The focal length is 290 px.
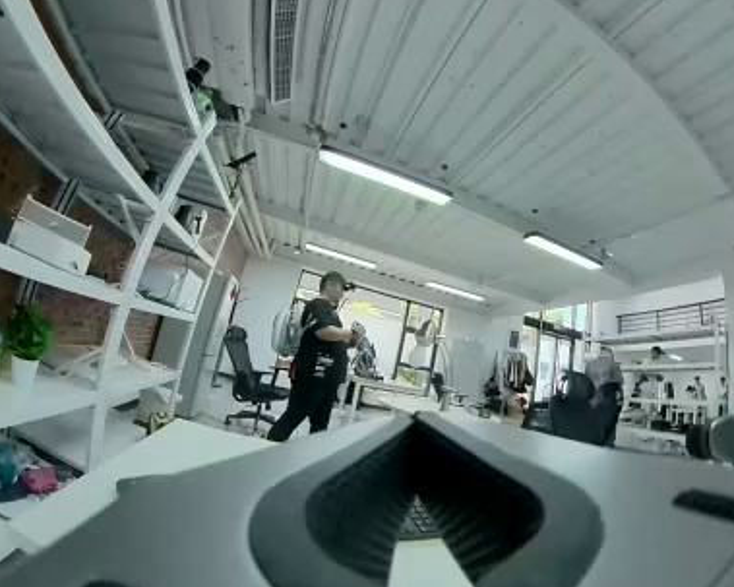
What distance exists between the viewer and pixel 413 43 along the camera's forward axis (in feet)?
5.015

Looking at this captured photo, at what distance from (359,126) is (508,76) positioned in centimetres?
138.8

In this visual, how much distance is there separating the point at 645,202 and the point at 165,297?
4.218 metres

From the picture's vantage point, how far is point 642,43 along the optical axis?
88.3cm

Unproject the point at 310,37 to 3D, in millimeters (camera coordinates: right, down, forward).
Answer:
(-471, -1797, 1654)

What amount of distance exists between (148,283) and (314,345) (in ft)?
4.039

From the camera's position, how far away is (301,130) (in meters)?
2.569

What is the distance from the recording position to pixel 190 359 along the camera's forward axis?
275.4cm

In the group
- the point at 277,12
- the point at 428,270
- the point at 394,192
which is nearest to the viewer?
the point at 277,12

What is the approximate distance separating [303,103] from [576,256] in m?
3.309

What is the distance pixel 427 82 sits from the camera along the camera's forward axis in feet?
5.933

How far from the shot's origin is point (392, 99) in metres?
2.061

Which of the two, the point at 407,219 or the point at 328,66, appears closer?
the point at 328,66

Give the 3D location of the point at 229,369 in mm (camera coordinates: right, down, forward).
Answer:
(-2671, 1469, 5498)

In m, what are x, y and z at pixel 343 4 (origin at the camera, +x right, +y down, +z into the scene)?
(-0.225, -1.808, 1.366)

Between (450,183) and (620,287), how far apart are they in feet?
11.643

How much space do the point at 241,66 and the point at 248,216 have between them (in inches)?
97.49

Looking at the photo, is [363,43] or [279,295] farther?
[279,295]

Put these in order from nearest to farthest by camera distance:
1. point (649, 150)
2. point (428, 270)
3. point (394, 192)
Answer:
point (649, 150)
point (394, 192)
point (428, 270)

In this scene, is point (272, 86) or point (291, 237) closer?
point (272, 86)

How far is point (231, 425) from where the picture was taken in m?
3.014

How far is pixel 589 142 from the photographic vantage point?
1.767 meters

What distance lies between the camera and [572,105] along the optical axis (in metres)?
1.536
